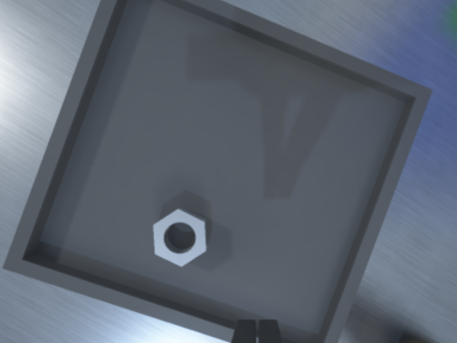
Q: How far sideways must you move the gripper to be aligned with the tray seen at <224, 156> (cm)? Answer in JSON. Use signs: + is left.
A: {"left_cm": 1.8}
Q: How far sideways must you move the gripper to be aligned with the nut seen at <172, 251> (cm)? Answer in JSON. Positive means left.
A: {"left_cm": 4.4}
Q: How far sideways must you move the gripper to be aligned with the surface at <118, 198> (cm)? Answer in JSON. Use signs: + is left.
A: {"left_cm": 7.5}
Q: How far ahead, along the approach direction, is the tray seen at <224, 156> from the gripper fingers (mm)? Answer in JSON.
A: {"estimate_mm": 79}
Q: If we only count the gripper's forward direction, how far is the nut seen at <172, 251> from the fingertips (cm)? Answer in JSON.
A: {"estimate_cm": 6.0}
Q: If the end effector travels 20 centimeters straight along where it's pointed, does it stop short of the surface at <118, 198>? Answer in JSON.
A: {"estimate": false}
